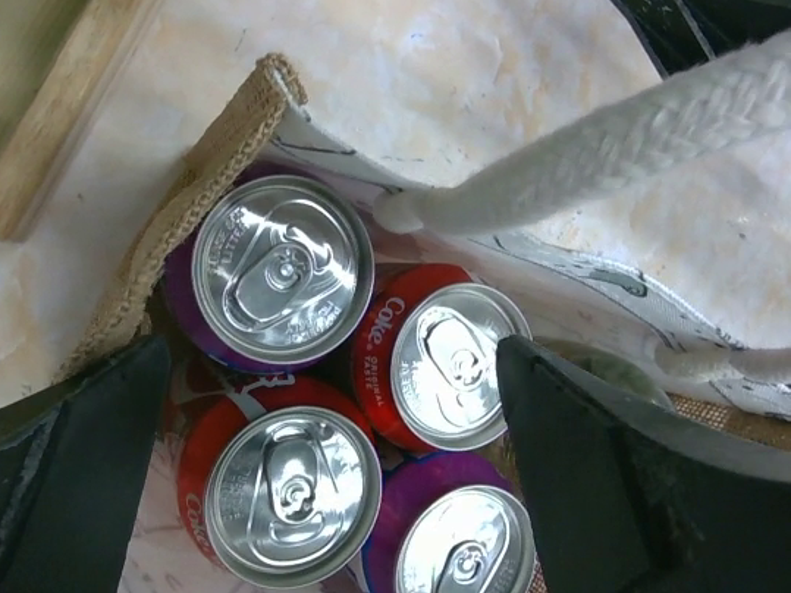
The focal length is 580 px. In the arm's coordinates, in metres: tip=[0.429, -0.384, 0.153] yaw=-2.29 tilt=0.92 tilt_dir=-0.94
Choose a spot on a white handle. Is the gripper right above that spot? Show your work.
White handle: at (730, 100)
Going straight down, the gripper lands at: (316, 344)
Gap right in the image ≈ 0.010 m
Gap up in the image ≈ 0.033 m
Image right, in the arm's axes = (cos(yaw), sin(yaw)) = (cos(-2.29), sin(-2.29)) = (-0.659, -0.752)
Image up, in the arm's axes = (-sin(yaw), cos(yaw)) = (0.752, -0.659)
Move = gap right × image right + gap up × image up = 0.010 × (-0.659, -0.752) + 0.033 × (0.752, -0.659) = (0.018, -0.029) m
New position = tip + move = (0.429, -0.384) + (0.018, -0.029) = (0.447, -0.413) m
Length of the move = √(0.018² + (-0.029)²) = 0.034 m
Lined up (within 0.02 m)? 0.034 ≥ 0.02, so no
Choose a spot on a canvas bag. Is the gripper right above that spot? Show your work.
Canvas bag: at (684, 360)
Going straight down, the gripper lands at: (316, 344)
Gap right in the image ≈ 0.111 m
Gap up in the image ≈ -0.007 m
Image right, in the arm's axes = (cos(yaw), sin(yaw)) = (cos(-2.29), sin(-2.29)) = (-0.659, -0.752)
Image up, in the arm's axes = (-sin(yaw), cos(yaw)) = (0.752, -0.659)
Move = gap right × image right + gap up × image up = 0.111 × (-0.659, -0.752) + (-0.007) × (0.752, -0.659) = (-0.078, -0.079) m
New position = tip + move = (0.429, -0.384) + (-0.078, -0.079) = (0.351, -0.463) m
Length of the move = √((-0.078)² + (-0.079)²) = 0.111 m
Lined up (within 0.02 m)? 0.111 ≥ 0.02, so no
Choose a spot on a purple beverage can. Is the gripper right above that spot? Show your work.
Purple beverage can: at (446, 558)
Going straight down, the gripper lands at: (316, 344)
Gap right in the image ≈ 0.045 m
Gap up in the image ≈ -0.072 m
Image right, in the arm's axes = (cos(yaw), sin(yaw)) = (cos(-2.29), sin(-2.29)) = (-0.659, -0.752)
Image up, in the arm's axes = (-sin(yaw), cos(yaw)) = (0.752, -0.659)
Move = gap right × image right + gap up × image up = 0.045 × (-0.659, -0.752) + (-0.072) × (0.752, -0.659) = (-0.084, 0.014) m
New position = tip + move = (0.429, -0.384) + (-0.084, 0.014) = (0.345, -0.370) m
Length of the move = √((-0.084)² + 0.014²) = 0.085 m
Lined up (within 0.02 m)? 0.085 ≥ 0.02, so no
